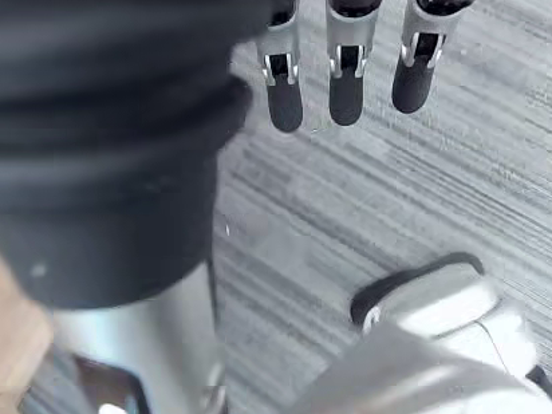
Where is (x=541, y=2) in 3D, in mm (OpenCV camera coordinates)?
(372, -287, 551)

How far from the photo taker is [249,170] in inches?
25.04

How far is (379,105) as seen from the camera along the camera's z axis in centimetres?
59.6

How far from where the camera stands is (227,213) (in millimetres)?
640

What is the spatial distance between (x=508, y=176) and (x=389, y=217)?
171 mm

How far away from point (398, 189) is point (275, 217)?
18.8 centimetres

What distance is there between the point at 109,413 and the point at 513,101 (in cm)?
63.0

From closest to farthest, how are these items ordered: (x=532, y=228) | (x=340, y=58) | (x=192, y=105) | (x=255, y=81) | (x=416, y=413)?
(x=192, y=105)
(x=416, y=413)
(x=340, y=58)
(x=532, y=228)
(x=255, y=81)

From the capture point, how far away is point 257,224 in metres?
0.63

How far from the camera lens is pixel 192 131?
49 mm

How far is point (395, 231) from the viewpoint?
576 millimetres

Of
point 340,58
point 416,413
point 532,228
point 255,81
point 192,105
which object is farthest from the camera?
point 255,81

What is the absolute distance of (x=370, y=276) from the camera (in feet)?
1.90

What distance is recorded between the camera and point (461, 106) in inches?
22.33

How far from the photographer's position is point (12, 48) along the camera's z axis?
38 millimetres

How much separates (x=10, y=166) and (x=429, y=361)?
0.458 feet

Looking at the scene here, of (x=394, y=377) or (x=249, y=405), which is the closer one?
(x=394, y=377)

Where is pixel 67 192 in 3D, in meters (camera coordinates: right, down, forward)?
(-0.022, -0.002, 0.045)

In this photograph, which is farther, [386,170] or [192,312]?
[386,170]

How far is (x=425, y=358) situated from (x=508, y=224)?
0.48m

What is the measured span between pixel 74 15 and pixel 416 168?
583 mm

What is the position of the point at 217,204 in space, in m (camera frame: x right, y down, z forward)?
(-0.091, -0.004, 0.645)
